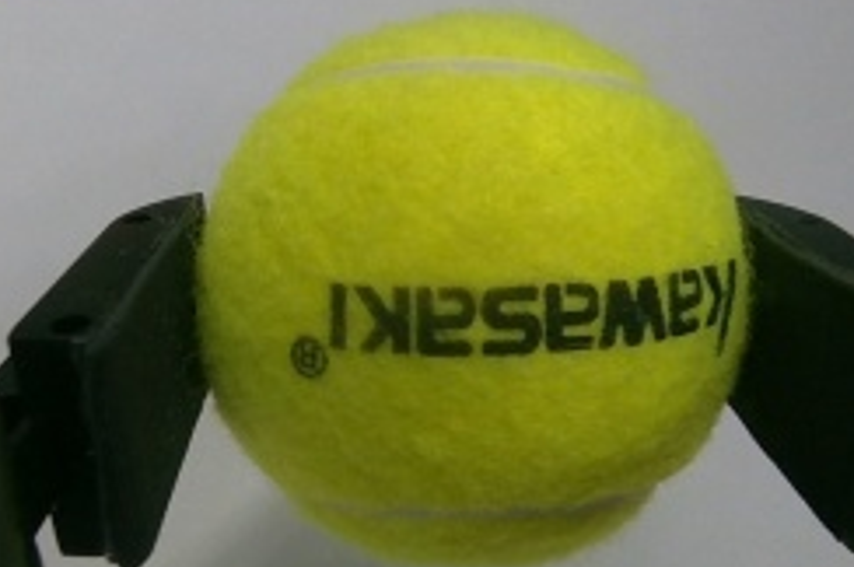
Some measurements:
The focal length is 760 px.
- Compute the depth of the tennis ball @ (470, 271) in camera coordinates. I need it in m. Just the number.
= 0.062
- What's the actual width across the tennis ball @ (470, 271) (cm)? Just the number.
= 5.2
